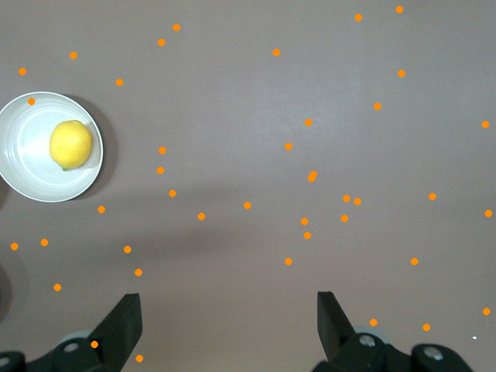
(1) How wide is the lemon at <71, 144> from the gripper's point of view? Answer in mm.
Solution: It's about 77 mm across.
